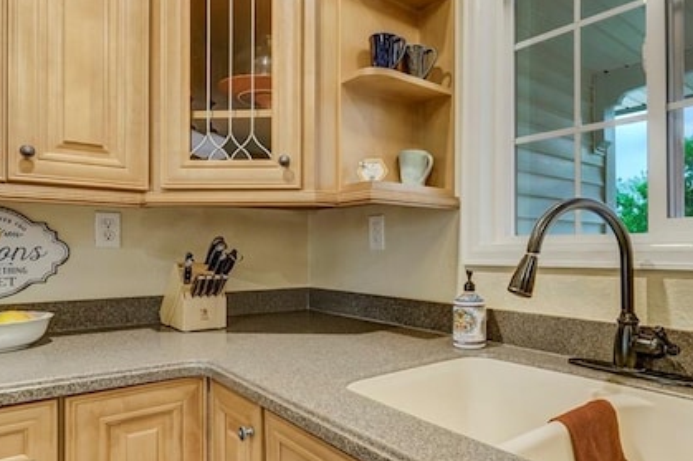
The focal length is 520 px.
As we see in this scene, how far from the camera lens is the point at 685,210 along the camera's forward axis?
109cm

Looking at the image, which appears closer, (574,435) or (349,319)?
(574,435)

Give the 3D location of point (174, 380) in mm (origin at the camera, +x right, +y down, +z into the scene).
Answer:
(-380, 341, 1202)

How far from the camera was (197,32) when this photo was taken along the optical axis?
5.12ft

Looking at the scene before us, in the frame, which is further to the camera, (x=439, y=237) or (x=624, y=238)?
(x=439, y=237)

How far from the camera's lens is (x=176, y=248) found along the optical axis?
74.0 inches

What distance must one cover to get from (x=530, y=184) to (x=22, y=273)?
4.96ft

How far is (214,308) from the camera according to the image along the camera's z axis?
1.69 m

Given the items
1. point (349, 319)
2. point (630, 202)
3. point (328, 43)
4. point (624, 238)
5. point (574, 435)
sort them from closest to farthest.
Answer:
1. point (574, 435)
2. point (624, 238)
3. point (630, 202)
4. point (328, 43)
5. point (349, 319)

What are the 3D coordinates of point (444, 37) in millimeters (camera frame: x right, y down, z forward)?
(305, -589, 1596)

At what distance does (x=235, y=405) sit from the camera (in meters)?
1.10

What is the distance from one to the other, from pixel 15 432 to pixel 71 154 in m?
0.70

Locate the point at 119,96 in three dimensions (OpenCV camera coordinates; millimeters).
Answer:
(-597, -354, 1506)

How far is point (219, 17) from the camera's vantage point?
158 centimetres

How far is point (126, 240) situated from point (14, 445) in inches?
33.0

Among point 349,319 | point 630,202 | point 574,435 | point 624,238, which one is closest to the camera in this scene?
point 574,435

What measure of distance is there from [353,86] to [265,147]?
31 centimetres

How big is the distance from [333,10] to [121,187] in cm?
77

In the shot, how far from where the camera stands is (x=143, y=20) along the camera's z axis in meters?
1.55

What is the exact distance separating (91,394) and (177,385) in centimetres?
17

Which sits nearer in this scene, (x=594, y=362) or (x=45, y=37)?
(x=594, y=362)

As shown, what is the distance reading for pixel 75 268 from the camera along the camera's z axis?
5.59 ft

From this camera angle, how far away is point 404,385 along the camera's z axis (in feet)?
3.52
